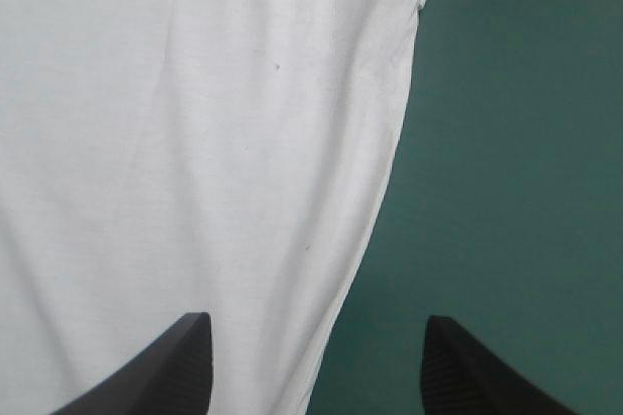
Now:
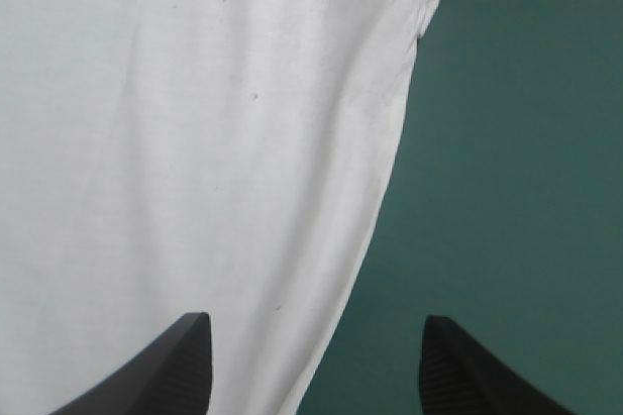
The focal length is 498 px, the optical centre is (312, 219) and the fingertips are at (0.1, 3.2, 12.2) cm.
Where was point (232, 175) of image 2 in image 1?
[260, 136]
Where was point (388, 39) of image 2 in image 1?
[392, 9]
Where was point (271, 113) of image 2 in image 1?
[291, 80]
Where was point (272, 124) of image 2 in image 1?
[293, 90]
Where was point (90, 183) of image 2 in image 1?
[137, 148]
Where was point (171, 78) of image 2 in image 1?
[203, 55]
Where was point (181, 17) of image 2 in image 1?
[210, 2]
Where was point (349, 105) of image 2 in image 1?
[361, 68]
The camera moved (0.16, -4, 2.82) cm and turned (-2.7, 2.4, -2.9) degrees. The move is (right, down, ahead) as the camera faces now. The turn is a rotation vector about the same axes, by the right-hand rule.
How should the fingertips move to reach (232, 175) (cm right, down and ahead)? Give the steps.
Same point in image 1: (260, 136)
Lens distortion: small
Corrected for the turn = (260, 136) rotated by (2.7, -2.4, 2.9) degrees = (243, 108)
Parallax in y = 108 - 175 = -67 px
Pixels from centre = 108 - 219 = -111 px
Depth = (focal length * move down - pixels from centre * move ahead) / parallax = (498 * (-4) - (-111) * 2.82) / (-67) = (-1992 - (-313.02)) / (-67) = -1678.98 / (-67) = 25.1 cm
Right of the camera = (x - centre x) * depth / focal length = (232 - 312) * 25.1 / 498 = -4.0 cm
Down from the camera = (y - centre y) * depth / focal length = (175 - 219) * 25.1 / 498 = -2.2 cm
From the fingertips = (right, down, depth) - fingertips = (-4.0, -2.2, 25.1) - (0.1, 3.2, 12.2) = (-4.1, -5.4, 12.9) cm
Between the fingers? no
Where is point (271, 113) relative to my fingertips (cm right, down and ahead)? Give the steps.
Same point in image 1: (291, 80)
Lens distortion: small
Corrected for the turn = (291, 80) rotated by (2.7, -2.4, 2.9) degrees = (277, 53)
Parallax in y = 53 - 113 = -60 px
Pixels from centre = 53 - 219 = -166 px
Depth = (focal length * move down - pixels from centre * move ahead) / parallax = (498 * (-4) - (-166) * 2.82) / (-60) = (-1992 - (-468.12)) / (-60) = -1523.88 / (-60) = 25.4 cm
Right of the camera = (x - centre x) * depth / focal length = (271 - 312) * 25.4 / 498 = -2.1 cm
Down from the camera = (y - centre y) * depth / focal length = (113 - 219) * 25.4 / 498 = -5.4 cm
From the fingertips = (right, down, depth) - fingertips = (-2.1, -5.4, 25.4) - (0.1, 3.2, 12.2) = (-2.2, -8.6, 13.2) cm
Between the fingers? no
